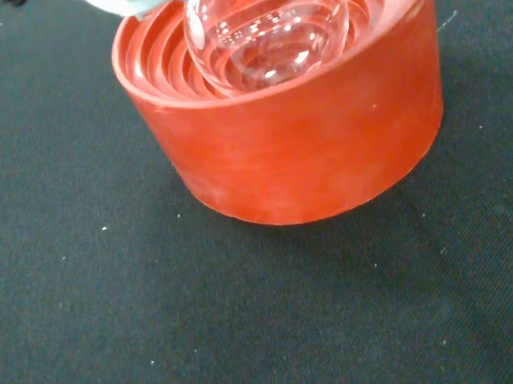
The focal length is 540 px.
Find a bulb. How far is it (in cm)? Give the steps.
Position in the image: (266, 20)
Opposite edges: (184, 26), (347, 26)
Apparent size = 347 - 184 = 163 px
Physical size ≈ 4.8 cm
Distance from the camera = focal length * physical size / apparent size = 540 * 4.8 / 163 = 15.9 cm
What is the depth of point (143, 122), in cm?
22.6
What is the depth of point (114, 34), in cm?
28.6
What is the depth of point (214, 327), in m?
0.151
